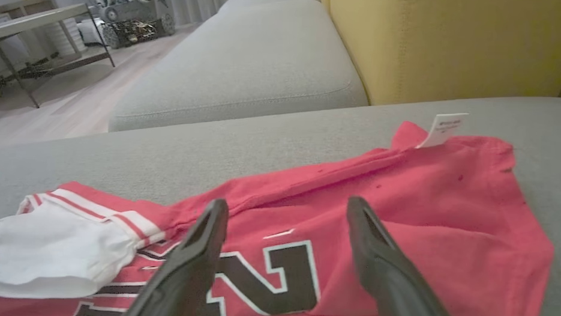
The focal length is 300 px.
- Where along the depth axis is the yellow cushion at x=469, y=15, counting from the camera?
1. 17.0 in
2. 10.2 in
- 1.
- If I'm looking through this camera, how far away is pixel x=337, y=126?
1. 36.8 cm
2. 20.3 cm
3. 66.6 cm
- 1.
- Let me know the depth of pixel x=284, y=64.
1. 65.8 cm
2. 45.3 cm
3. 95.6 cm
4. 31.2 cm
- 1.
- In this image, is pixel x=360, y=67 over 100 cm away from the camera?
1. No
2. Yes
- 1.
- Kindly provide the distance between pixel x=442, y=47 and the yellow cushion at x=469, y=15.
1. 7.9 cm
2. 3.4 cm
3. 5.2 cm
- 3.
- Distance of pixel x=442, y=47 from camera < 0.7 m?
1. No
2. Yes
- 2.
